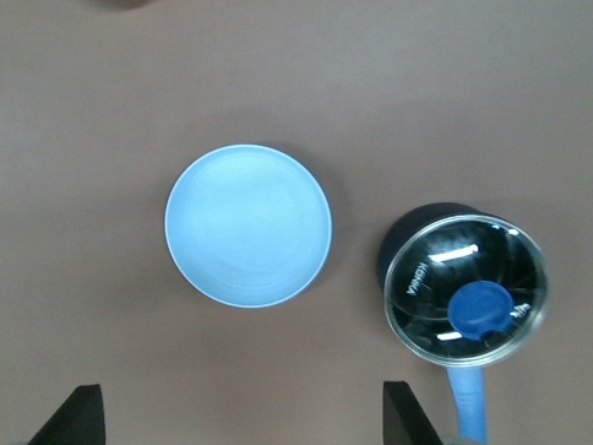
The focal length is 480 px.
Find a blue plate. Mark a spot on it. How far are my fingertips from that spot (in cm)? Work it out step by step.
Where the fingertips would meet: at (243, 391), depth ≈ 16.4 cm
Blue plate: at (249, 220), depth ≈ 58.4 cm
Forward = object depth − fingertip depth = 58.4 − 16.4 = 42.0 cm
Right of the fingertips ≈ -2.1 cm
Down from the fingertips ≈ -5.8 cm
Distance = √(forward² + right² + down²) = √(42.0² + (-2.1)² + (-5.8)²) = 42.5 cm
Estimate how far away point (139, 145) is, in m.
0.57
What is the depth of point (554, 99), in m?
0.53
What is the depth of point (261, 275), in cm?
59.6
